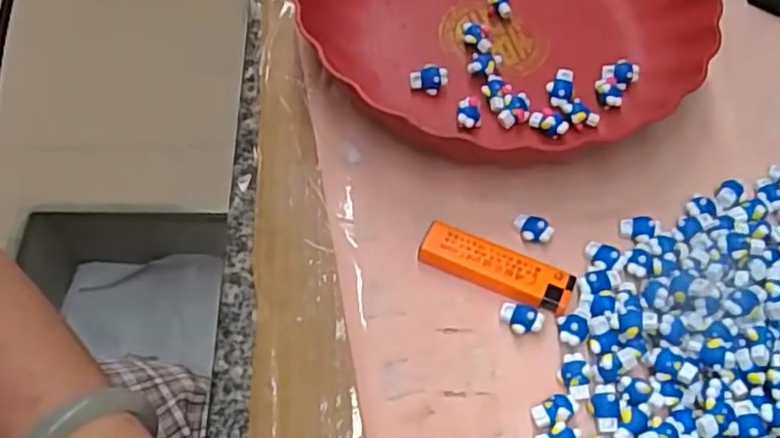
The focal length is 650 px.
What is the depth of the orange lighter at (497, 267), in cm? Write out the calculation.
Endpoints: (423, 240), (570, 297)
Physical size: about 8.2 cm
Apparent size = sqrt((570 - 423)^2 + (297 - 240)^2) = 158 px
Distance from the camera = focal length * physical size / apparent size = 650 * 8.2 / 158 = 33.7 cm
